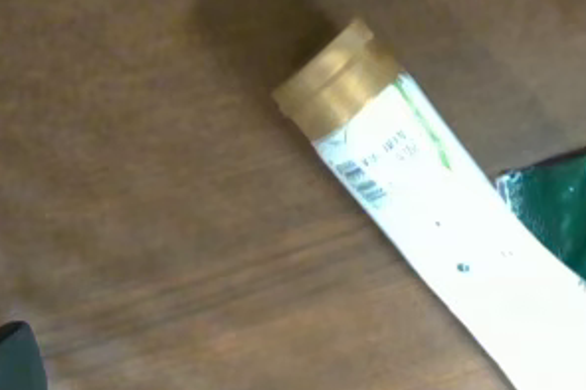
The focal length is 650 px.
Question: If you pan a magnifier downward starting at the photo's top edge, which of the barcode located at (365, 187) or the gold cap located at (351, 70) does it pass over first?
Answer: the gold cap

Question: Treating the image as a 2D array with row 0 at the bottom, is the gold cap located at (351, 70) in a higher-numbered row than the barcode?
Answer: yes

